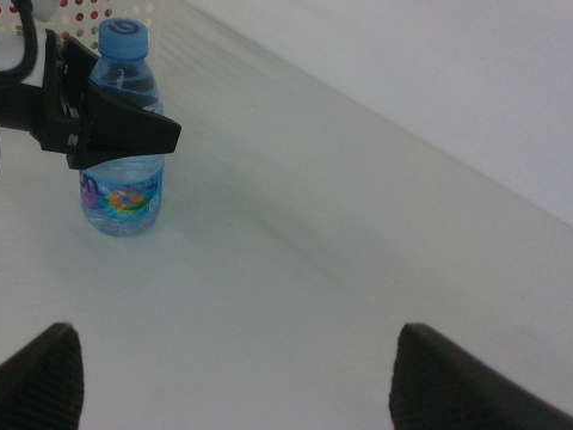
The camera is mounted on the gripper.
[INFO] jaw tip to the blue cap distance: 27.1 cm.
